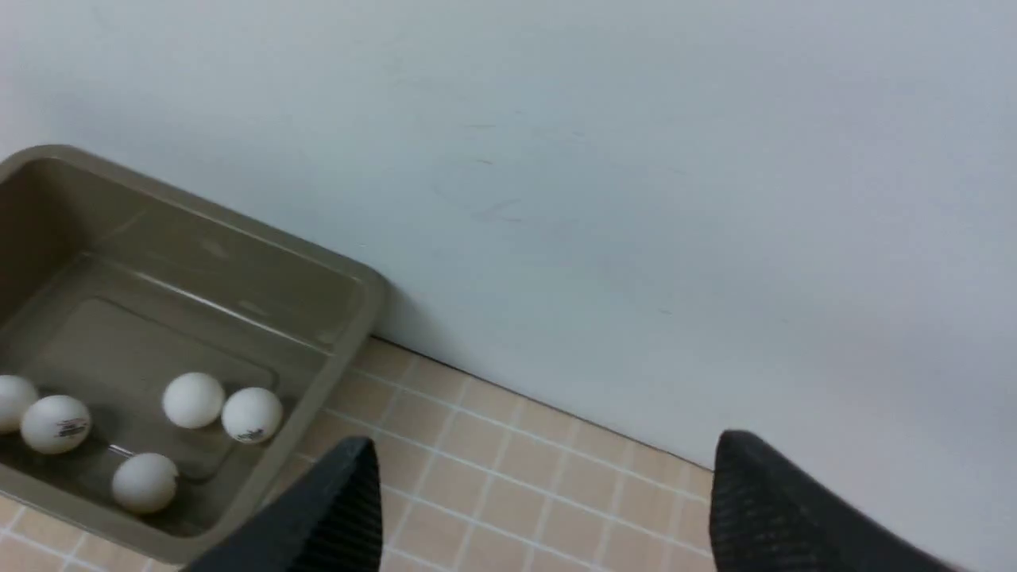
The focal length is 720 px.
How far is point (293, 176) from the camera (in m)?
0.475
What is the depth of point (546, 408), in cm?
58.5
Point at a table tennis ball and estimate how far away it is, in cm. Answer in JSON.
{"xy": [252, 411], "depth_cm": 50.6}
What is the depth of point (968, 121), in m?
0.287
